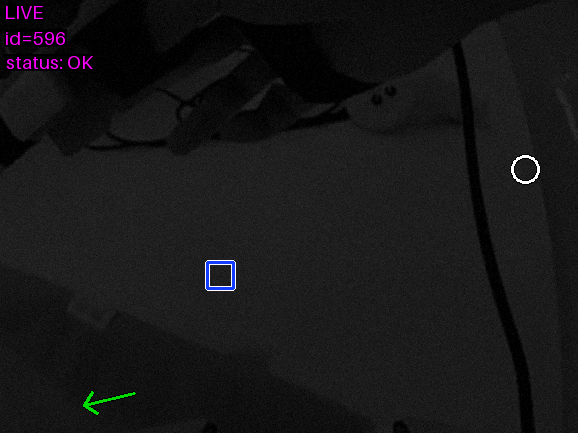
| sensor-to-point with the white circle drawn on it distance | 32.9 centimetres |
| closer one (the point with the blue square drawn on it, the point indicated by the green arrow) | the point indicated by the green arrow |
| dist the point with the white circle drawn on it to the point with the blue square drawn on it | 26.2 centimetres |
